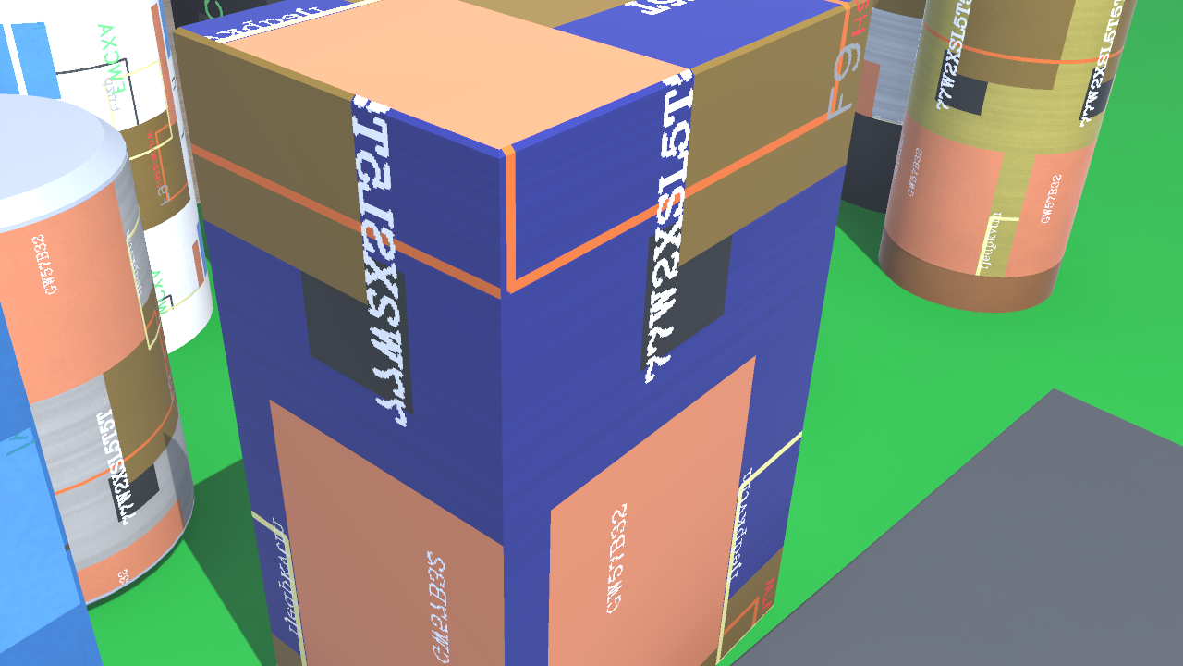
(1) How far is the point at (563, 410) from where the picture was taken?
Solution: 178 millimetres
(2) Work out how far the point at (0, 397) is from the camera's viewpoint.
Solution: 99 millimetres
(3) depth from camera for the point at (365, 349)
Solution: 182 millimetres
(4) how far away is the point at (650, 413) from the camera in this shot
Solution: 201 millimetres
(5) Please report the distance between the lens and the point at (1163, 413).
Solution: 371 millimetres
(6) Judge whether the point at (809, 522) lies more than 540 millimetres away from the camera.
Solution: no
